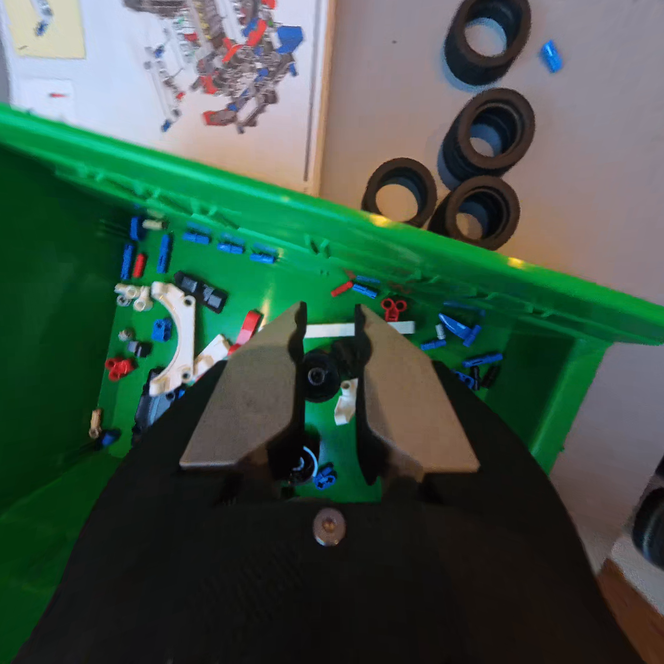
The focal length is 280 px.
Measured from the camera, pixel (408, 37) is 167 mm away.
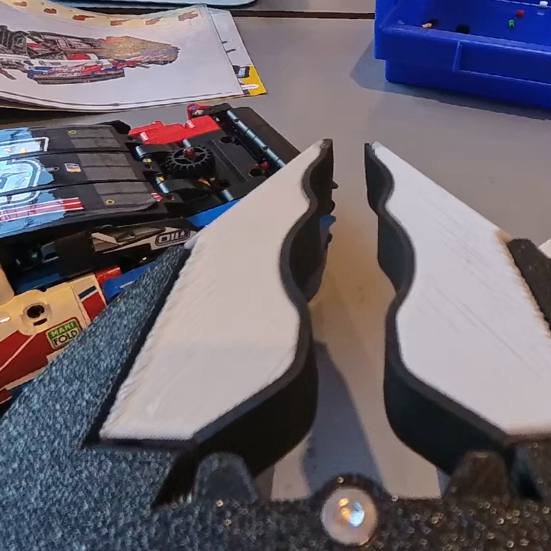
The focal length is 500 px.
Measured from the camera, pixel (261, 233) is 100 mm away.
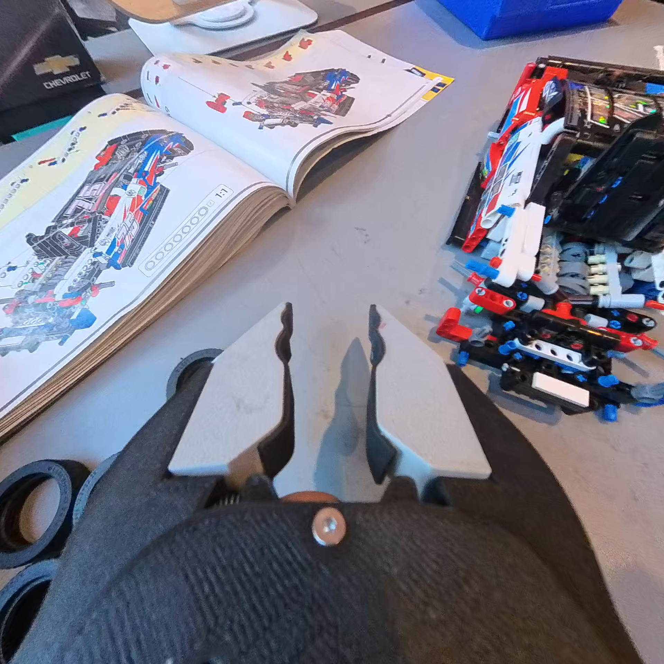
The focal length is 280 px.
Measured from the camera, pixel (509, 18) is 328 mm away.
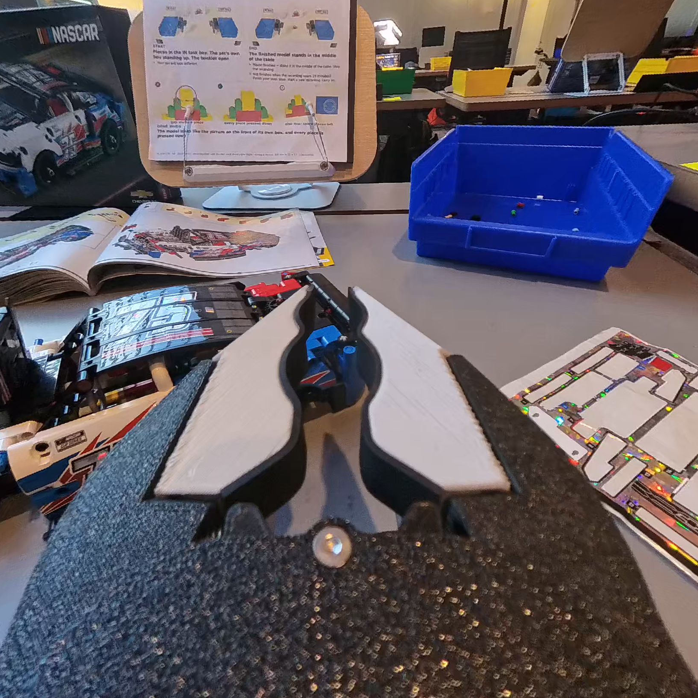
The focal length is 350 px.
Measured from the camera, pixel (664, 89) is 1411 mm away.
